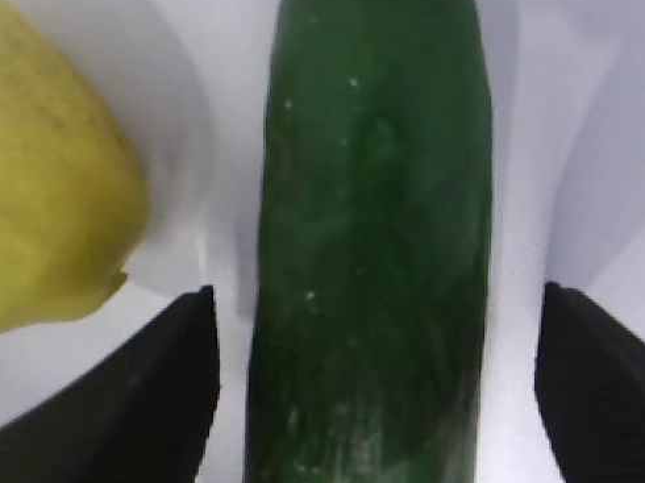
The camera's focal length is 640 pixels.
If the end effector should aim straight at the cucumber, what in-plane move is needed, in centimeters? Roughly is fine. Move 0 centimeters to the left and 3 centimeters up.
